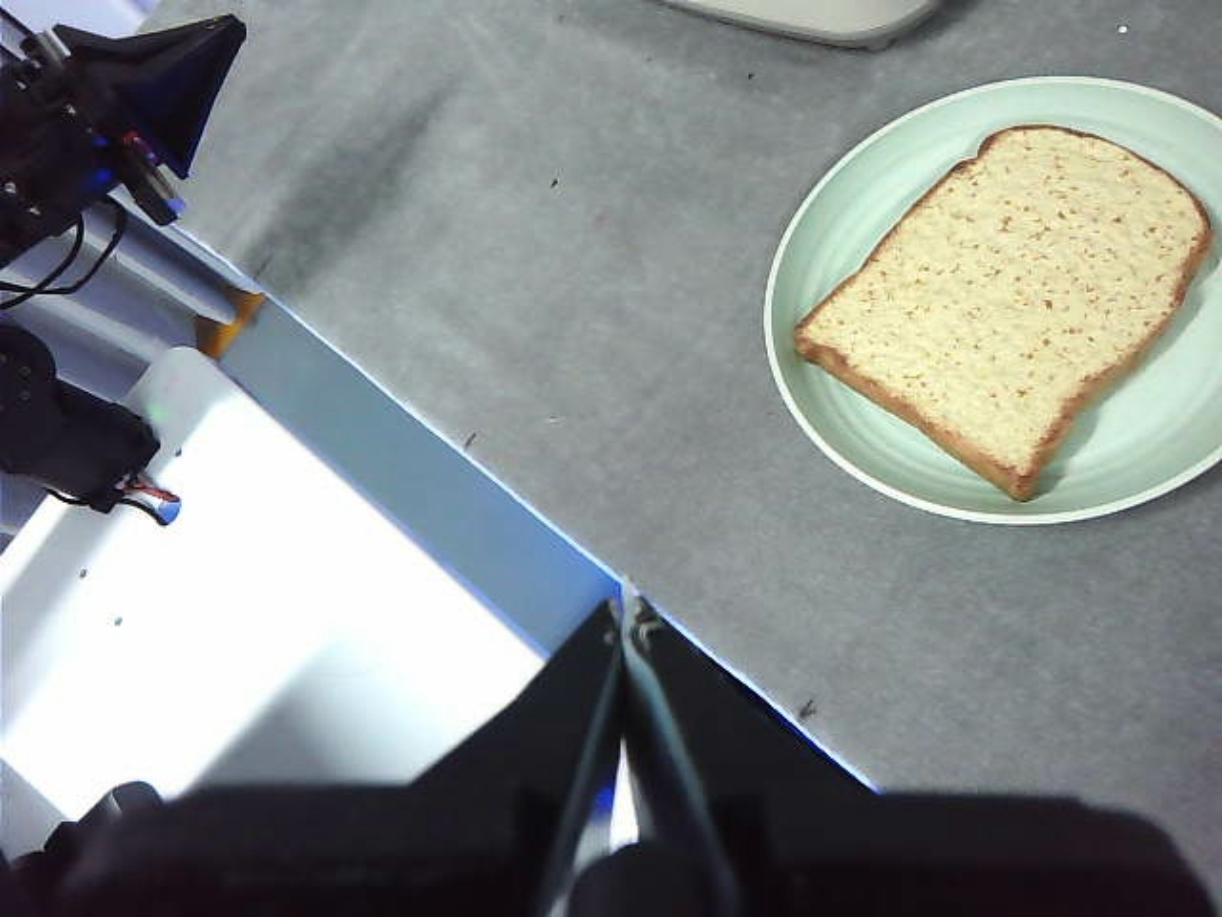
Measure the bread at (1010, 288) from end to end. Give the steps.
Physical size ~ 14.1 cm
Edges: (907, 419), (1122, 148)
Size in the image = sqrt((1122 - 907)**2 + (419 - 148)**2) = 346 px
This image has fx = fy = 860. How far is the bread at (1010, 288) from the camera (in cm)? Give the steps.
Depth = focal length * physical size / size in the image = 860 * 14.1 / 346 = 35.0 cm
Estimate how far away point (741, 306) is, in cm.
41.5
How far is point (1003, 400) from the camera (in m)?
0.332
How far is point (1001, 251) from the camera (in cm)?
35.3
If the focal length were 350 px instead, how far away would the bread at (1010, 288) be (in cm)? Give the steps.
Depth = focal length * physical size / size in the image = 350 * 14.1 / 346 = 14.3 cm
